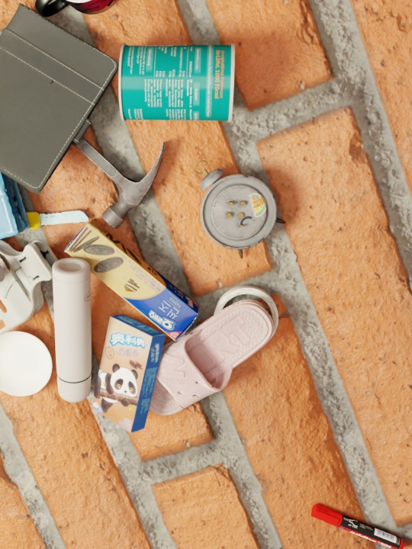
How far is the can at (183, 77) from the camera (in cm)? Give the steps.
Edge pixels: (118, 82), (234, 82)
True size across the view ≈ 15.2 cm
Size in pixels = 234 - 118 = 116 px
Focal length ≈ 700 px
Depth = focal length · true size / size in pixels = 700 · 15.2 / 116 = 91.7 cm
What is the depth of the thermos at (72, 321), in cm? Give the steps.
Edge pixels: (71, 257), (73, 402)
True size across the view ≈ 20.9 cm
Size in pixels = √((73 - 71)² + (402 - 257)²) = 145 px
Depth = focal length · true size / size in pixels = 700 · 20.9 / 145 = 100.9 cm
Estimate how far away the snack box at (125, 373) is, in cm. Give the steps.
Edge pixels: (140, 322), (116, 424)
True size across the view ≈ 15.3 cm
Size in pixels = √((140 - 116)² + (424 - 322)²) = 105 px
Depth = focal length · true size / size in pixels = 700 · 15.3 / 105 = 102.0 cm
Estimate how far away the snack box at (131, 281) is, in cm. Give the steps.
Edge pixels: (76, 234), (190, 326)
True size across the view ≈ 21.1 cm
Size in pixels = √((190 - 76)² + (326 - 234)²) = 146 px
Depth = focal length · true size / size in pixels = 700 · 21.1 / 146 = 101.2 cm
